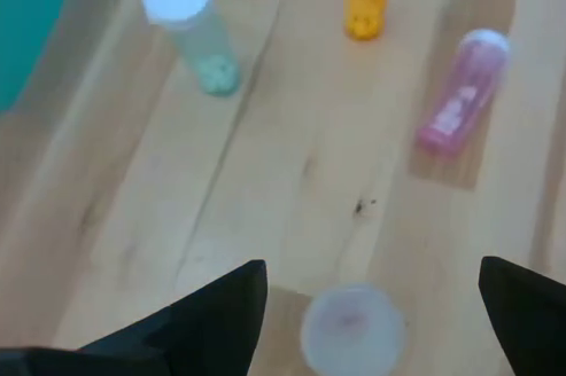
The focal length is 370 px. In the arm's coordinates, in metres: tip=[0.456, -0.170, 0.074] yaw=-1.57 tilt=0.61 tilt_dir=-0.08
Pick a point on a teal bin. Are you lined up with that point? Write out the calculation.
Teal bin: pixel (8, 23)
Where the gripper would land if lowered vertically: (350, 288)
Gap right in the picture ~ -0.170 m
Gap up in the picture ~ 0.126 m
Picture right, in the arm's axes = (cos(yaw), sin(yaw)) = (cos(-1.57), sin(-1.57)) = (0.001, -1.000)
Picture up, in the arm's axes = (-sin(yaw), cos(yaw)) = (1.000, 0.001)
Move = gap right * picture right + gap up * picture up = -0.170 * (0.001, -1.000) + 0.126 * (1.000, 0.001) = (0.126, 0.170) m
New position = tip + move = (0.456, -0.170) + (0.126, 0.170) = (0.582, 0.000) m
Distance to move = sqrt(0.126**2 + 0.170**2) = 0.212 m
Lined up (within 0.02 m)? 0.212 >= 0.02, so no
